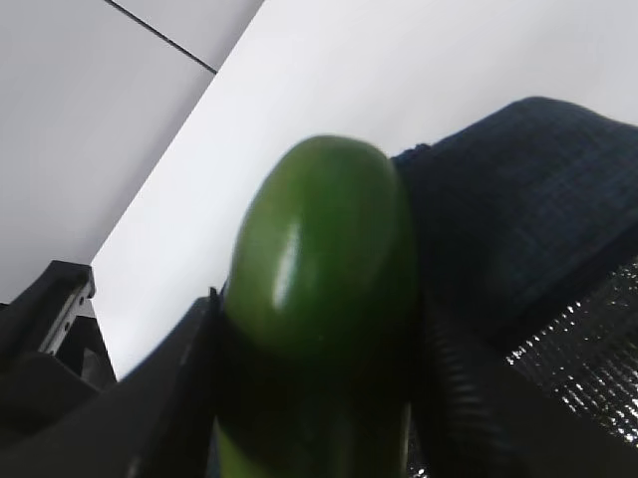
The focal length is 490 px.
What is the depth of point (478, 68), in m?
0.382
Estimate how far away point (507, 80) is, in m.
0.361
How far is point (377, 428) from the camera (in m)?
0.101
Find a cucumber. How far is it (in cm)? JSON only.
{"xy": [320, 296], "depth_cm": 9.2}
